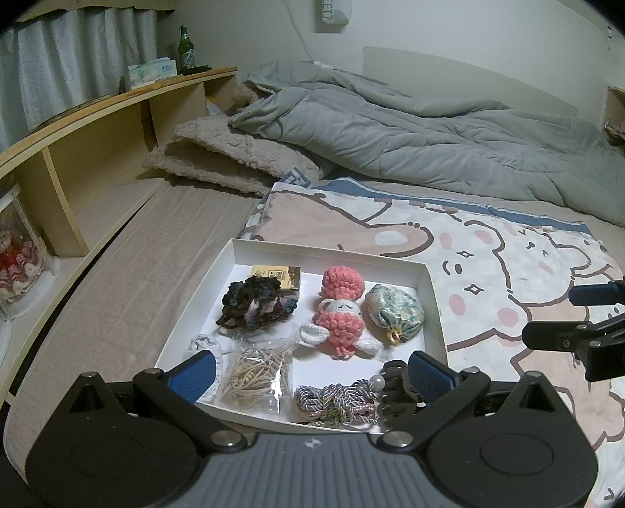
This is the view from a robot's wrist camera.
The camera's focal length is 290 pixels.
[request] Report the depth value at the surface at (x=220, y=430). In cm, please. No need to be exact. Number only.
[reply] 6
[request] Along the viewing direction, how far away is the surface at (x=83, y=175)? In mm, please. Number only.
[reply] 620
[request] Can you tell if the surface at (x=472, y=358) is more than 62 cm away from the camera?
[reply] no
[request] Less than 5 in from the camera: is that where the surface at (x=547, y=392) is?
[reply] yes
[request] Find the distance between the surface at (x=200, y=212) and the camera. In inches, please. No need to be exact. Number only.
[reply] 25
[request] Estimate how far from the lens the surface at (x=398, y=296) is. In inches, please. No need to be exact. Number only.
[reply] 16
